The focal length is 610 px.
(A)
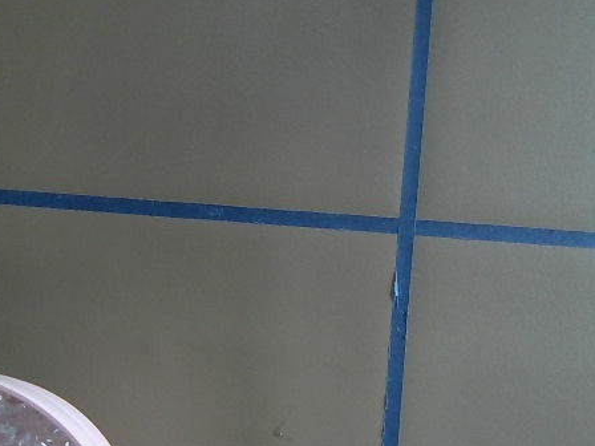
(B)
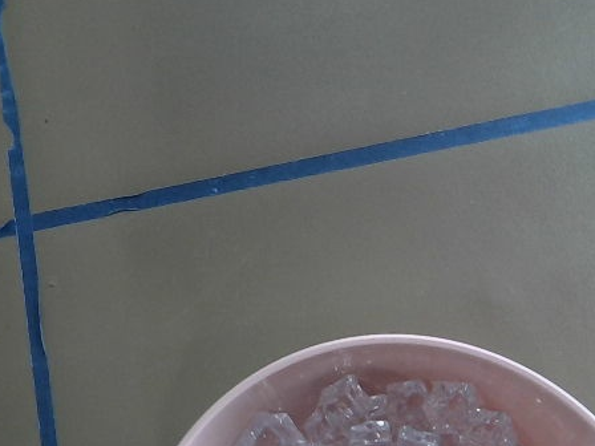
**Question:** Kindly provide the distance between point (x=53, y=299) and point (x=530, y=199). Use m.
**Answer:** 0.270

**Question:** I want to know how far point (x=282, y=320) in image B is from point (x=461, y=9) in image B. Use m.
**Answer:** 0.198

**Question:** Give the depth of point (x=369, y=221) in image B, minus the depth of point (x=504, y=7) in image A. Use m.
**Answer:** -0.060

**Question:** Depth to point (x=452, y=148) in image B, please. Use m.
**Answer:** 0.336

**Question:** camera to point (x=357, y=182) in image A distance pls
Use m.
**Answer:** 0.391

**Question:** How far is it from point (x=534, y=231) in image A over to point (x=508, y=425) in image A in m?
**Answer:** 0.122

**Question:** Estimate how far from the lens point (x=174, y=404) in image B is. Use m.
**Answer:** 0.333

